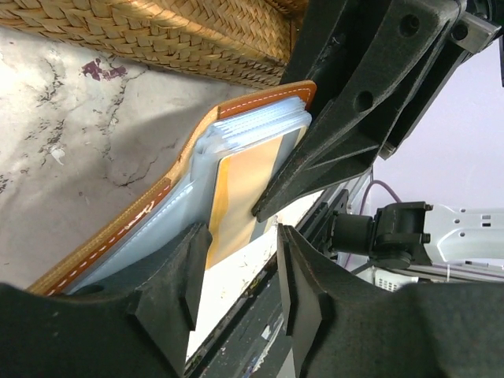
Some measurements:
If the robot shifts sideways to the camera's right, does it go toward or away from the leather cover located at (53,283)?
Away from
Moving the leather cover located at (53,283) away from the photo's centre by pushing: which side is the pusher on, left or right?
Right
